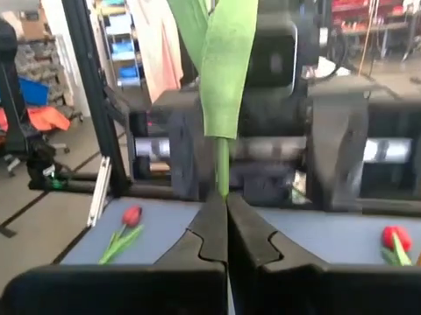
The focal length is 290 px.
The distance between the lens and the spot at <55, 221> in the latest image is 206.7 cm.
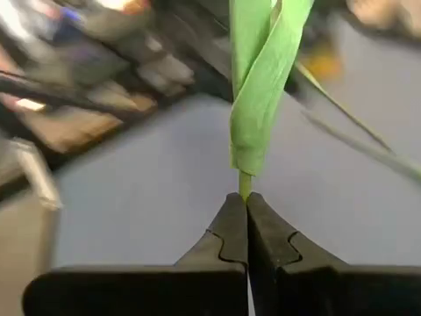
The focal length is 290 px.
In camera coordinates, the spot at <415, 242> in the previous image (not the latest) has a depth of 47.1 cm.
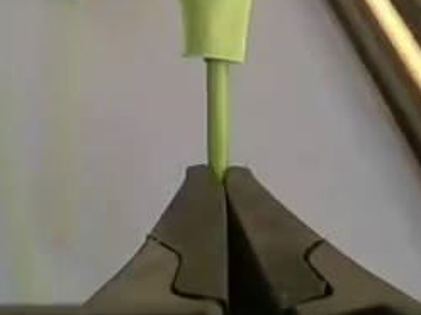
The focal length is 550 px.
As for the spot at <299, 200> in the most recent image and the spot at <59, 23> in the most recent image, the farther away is the spot at <59, 23> in the most recent image.
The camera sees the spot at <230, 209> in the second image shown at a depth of 9.0 cm.
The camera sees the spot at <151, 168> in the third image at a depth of 34.1 cm.
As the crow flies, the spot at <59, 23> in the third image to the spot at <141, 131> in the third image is 11.9 cm.
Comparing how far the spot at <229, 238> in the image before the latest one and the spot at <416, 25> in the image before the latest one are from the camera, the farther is the spot at <416, 25> in the image before the latest one.
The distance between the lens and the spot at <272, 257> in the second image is 6.3 cm.
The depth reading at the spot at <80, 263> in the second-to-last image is 43.5 cm.
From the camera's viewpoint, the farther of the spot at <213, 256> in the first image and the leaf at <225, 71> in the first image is the leaf at <225, 71> in the first image.
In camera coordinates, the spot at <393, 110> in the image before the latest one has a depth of 42.6 cm.
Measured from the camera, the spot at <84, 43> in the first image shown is 53.4 cm away.
